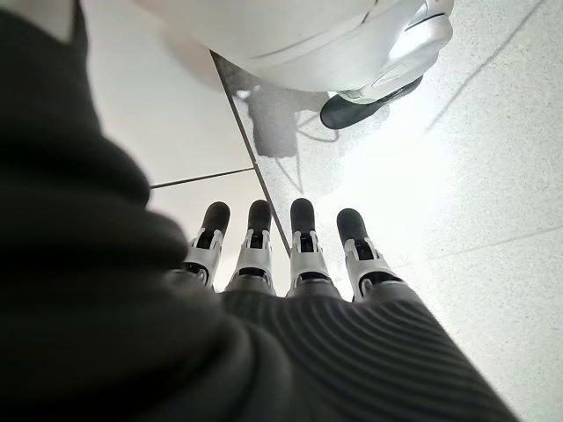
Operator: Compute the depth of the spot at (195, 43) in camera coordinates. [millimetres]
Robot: About 479 millimetres.
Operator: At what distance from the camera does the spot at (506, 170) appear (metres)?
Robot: About 0.474 metres.
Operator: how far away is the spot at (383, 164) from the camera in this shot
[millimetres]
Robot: About 540 millimetres.
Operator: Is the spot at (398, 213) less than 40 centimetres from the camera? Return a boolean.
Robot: False
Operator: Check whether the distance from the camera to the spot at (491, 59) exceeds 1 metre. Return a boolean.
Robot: False
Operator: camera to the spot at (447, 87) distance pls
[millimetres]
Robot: About 479 millimetres.
